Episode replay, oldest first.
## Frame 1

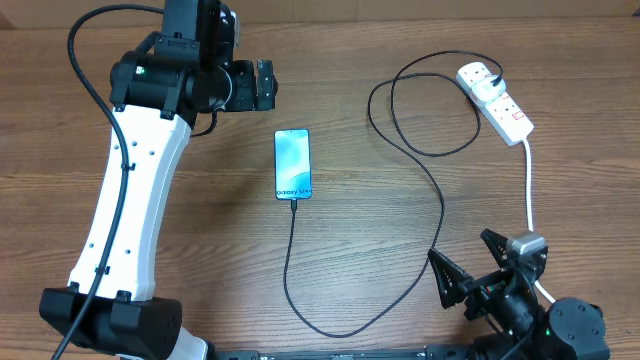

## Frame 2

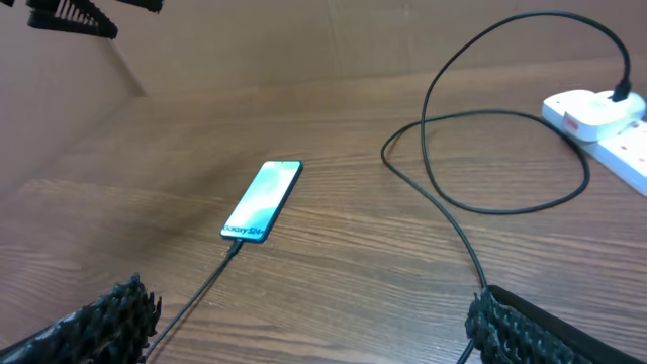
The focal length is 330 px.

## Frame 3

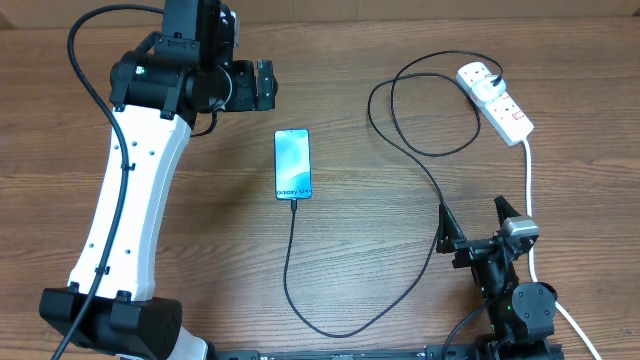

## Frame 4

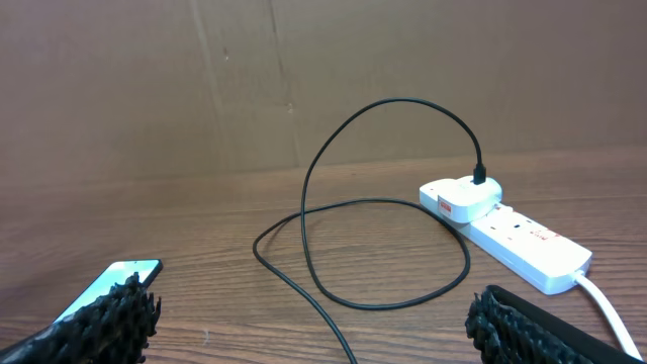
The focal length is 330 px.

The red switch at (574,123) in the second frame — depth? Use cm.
I'd say 38.3 cm.
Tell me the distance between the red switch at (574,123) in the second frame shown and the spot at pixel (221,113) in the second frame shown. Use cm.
approx 67.2 cm
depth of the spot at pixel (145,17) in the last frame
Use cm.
58.5 cm or so.
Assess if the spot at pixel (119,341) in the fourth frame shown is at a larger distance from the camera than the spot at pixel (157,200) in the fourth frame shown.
No
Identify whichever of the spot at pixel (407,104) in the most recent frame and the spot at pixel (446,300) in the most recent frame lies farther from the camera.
My answer is the spot at pixel (407,104) in the most recent frame.
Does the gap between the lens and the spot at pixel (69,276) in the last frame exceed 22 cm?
Yes
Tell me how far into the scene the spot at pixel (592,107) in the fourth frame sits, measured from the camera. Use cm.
About 53.4 cm from the camera.
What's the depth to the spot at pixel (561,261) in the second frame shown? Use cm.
31.6 cm.
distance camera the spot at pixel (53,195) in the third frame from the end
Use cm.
The spot at pixel (53,195) in the third frame from the end sits about 72.5 cm away.
